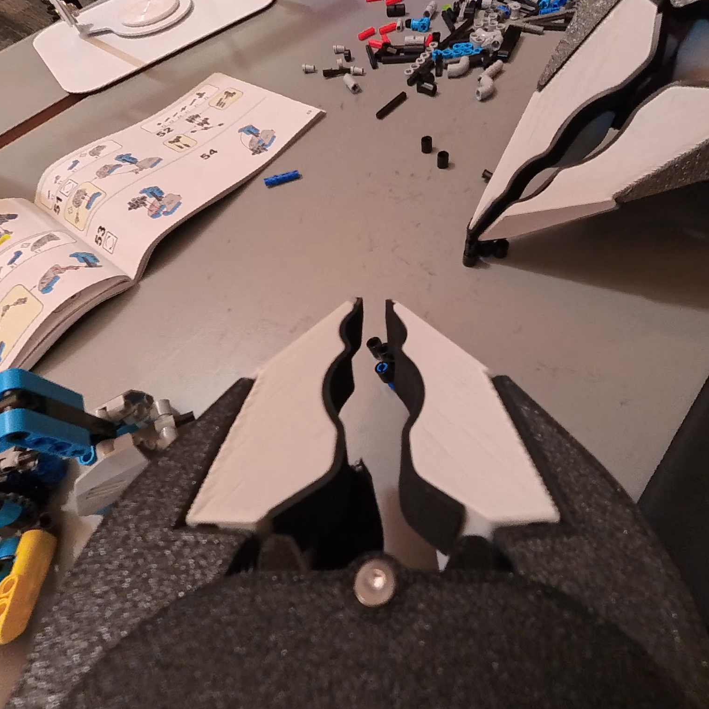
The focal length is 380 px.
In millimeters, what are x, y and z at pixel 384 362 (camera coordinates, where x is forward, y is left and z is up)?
(172, -15, -3)

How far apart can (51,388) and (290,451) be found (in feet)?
0.380

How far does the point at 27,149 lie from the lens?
1.062 ft

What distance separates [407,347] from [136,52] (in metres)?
0.441

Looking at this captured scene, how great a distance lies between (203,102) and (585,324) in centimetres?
33.4

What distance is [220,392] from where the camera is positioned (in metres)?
0.197

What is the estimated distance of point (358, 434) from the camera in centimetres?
17.5

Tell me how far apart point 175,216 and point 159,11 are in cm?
29.9

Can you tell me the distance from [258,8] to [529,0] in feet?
0.835

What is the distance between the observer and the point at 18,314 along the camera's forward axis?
21.8 centimetres

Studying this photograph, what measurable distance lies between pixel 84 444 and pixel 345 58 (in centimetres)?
34.0

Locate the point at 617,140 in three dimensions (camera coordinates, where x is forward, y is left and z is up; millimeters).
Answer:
(134, -102, 83)

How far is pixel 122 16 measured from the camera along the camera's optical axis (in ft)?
1.265

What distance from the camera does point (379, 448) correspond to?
0.558 feet

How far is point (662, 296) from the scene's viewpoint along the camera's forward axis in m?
0.174

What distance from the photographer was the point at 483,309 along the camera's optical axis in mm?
189

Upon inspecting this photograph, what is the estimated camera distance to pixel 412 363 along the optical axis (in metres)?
0.100

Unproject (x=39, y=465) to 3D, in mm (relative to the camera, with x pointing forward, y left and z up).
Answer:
(181, 138, -49)
